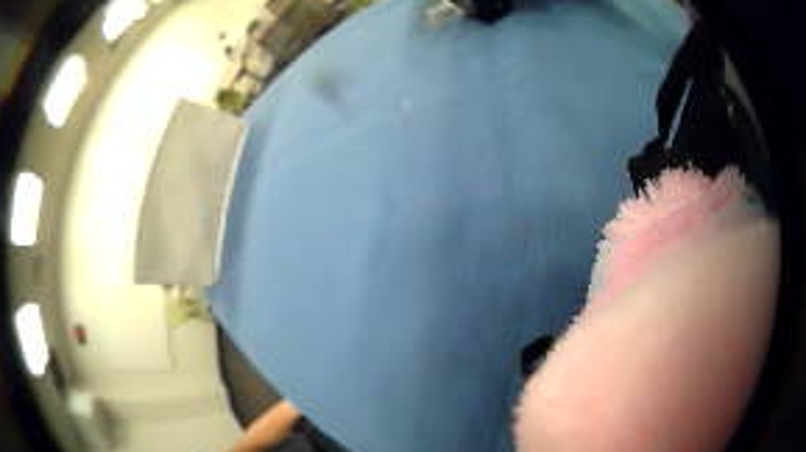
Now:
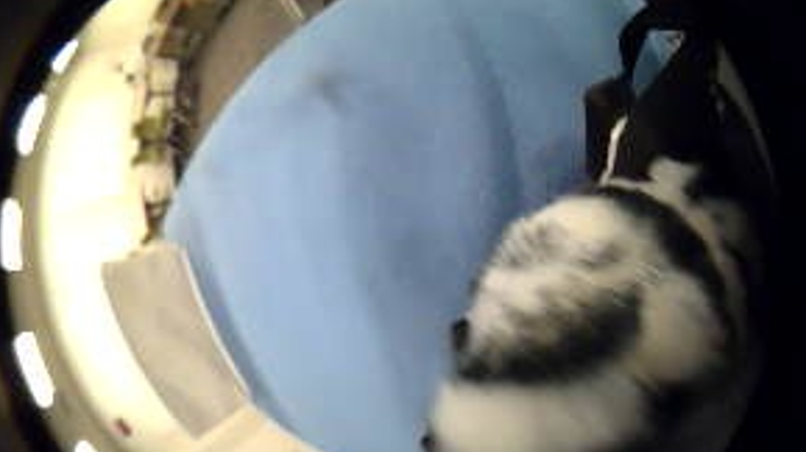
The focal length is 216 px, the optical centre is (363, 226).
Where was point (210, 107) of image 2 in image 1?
hidden
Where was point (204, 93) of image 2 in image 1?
hidden
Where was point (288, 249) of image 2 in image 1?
[355, 45]
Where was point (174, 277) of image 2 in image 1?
[226, 136]
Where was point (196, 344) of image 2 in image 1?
[206, 195]
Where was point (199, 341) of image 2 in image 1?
[210, 194]
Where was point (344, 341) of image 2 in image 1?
[370, 72]
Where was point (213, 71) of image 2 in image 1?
hidden
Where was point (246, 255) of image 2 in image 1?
[317, 72]
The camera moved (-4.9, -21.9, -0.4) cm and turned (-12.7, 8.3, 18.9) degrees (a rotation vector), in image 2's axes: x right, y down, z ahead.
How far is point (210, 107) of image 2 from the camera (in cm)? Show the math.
Match in image 1: hidden, so can't triangulate
Depth by eye ≈ 164.6 cm
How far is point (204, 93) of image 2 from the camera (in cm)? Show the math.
Match in image 1: hidden, so can't triangulate
Depth by eye ≈ 170.8 cm
